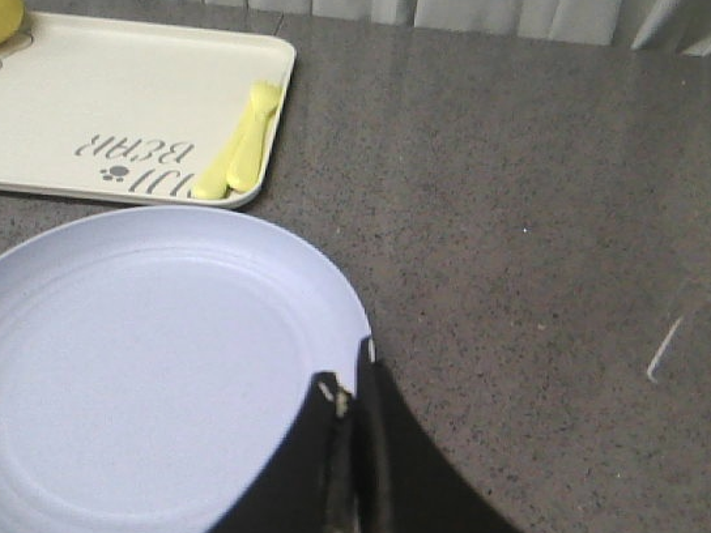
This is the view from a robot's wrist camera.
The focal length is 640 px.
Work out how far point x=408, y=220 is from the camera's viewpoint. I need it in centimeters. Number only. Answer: 46.3
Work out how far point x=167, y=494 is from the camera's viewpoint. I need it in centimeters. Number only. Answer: 30.2
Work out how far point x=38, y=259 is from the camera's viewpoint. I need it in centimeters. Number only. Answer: 37.0
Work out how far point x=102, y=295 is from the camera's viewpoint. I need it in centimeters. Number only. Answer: 37.8
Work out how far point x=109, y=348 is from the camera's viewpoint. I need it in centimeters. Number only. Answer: 35.6
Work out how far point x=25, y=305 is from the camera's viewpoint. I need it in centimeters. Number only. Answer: 36.3
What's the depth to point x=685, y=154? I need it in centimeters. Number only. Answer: 56.0
